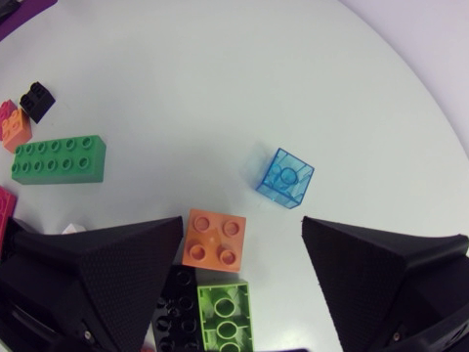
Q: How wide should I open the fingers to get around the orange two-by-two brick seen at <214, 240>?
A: Approximately 31 mm.
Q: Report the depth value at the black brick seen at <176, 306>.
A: Approximately 109 mm.
